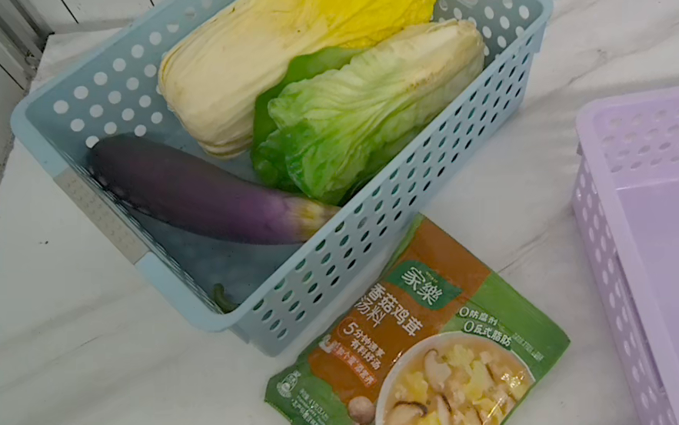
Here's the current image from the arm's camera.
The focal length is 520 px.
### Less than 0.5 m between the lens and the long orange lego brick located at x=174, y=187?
not in the image

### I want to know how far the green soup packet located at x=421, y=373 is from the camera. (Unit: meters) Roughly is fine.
0.30 m

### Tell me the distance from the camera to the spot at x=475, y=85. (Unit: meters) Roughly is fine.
0.32 m

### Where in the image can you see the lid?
not in this picture

